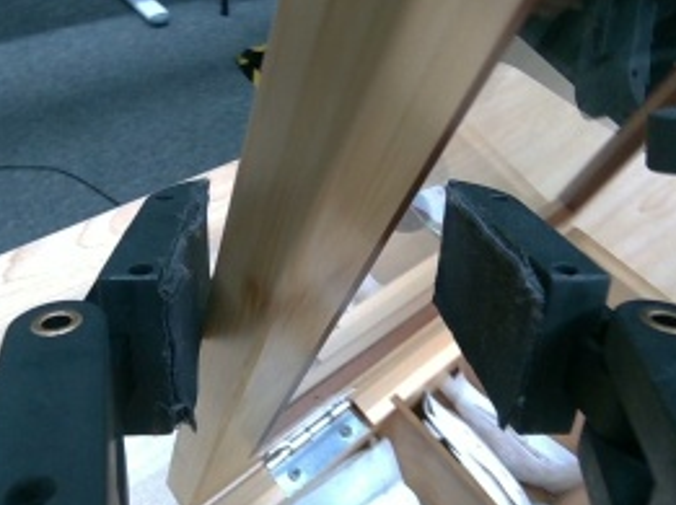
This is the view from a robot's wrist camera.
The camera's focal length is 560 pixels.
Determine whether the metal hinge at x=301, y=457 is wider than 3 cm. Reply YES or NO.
NO
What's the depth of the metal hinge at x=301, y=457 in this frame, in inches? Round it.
about 7 in
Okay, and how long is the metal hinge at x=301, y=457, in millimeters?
about 36 mm
